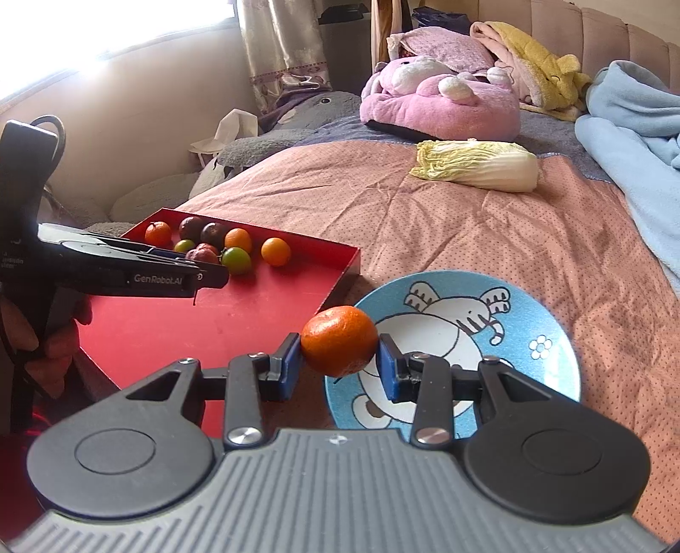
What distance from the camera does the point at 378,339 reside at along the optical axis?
0.134m

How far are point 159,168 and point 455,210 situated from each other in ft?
4.175

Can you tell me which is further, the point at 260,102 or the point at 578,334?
the point at 260,102

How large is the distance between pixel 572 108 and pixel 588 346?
1085mm

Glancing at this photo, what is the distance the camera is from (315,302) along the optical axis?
0.306 m

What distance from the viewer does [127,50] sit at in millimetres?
848

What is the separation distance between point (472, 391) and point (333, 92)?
1.539 meters

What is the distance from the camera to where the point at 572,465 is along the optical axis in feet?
0.125

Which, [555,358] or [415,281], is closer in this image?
[555,358]

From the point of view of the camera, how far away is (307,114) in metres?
1.260

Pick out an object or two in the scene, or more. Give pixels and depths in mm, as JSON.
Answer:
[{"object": "blue plate", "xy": [543, 323], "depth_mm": 233}, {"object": "orange mandarin", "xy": [338, 347], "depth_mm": 126}]

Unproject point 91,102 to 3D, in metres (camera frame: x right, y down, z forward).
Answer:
(-0.957, -0.633, 0.819)

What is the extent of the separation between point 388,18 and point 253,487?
1.538 metres

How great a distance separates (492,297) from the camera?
271mm

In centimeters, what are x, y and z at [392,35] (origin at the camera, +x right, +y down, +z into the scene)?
(22.0, -94.7, 103.5)

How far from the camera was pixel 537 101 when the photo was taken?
0.835 m

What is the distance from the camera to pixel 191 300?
32.1 cm
